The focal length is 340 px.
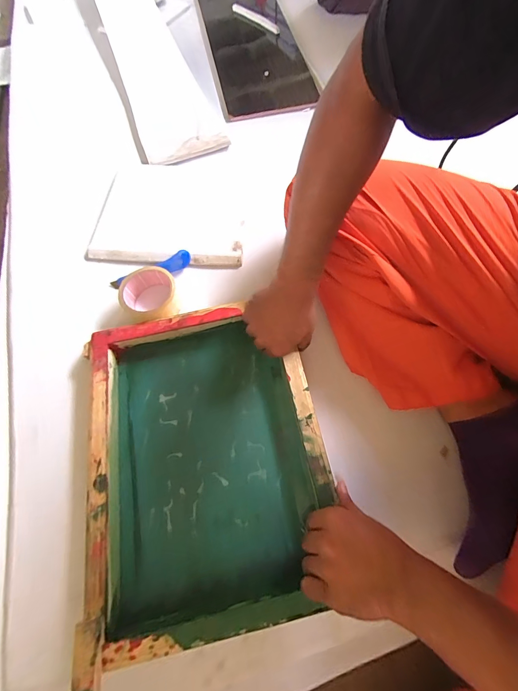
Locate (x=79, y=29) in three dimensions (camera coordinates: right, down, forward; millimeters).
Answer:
(-482, -853, 842)

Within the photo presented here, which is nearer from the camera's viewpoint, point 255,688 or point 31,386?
point 255,688

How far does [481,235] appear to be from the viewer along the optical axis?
407mm

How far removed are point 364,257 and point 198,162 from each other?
46.1cm

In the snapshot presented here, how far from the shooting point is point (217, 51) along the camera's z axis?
112.7cm

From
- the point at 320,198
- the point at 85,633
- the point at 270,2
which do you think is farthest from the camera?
the point at 270,2

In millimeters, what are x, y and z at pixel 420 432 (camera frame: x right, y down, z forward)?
(239, 122, 507)

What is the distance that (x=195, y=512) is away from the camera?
487 millimetres

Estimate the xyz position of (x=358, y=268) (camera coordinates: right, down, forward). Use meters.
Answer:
(0.137, -0.107, 0.447)

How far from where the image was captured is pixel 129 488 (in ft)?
1.63

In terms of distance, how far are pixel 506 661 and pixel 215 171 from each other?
2.628 ft

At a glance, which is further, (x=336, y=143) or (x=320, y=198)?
(x=320, y=198)

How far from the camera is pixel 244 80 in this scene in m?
1.34

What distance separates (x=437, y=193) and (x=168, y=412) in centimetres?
48.8

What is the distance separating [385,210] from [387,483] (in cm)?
37.9

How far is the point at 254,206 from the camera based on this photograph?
2.494 ft

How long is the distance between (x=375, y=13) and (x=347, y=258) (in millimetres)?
256

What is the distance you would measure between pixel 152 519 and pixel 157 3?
46.63 inches

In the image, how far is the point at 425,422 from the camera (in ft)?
1.66

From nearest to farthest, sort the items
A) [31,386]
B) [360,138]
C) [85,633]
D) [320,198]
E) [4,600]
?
[360,138]
[320,198]
[85,633]
[4,600]
[31,386]

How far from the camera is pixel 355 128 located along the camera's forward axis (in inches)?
12.10

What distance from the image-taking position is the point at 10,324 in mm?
602

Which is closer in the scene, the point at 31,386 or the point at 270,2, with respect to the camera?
the point at 31,386
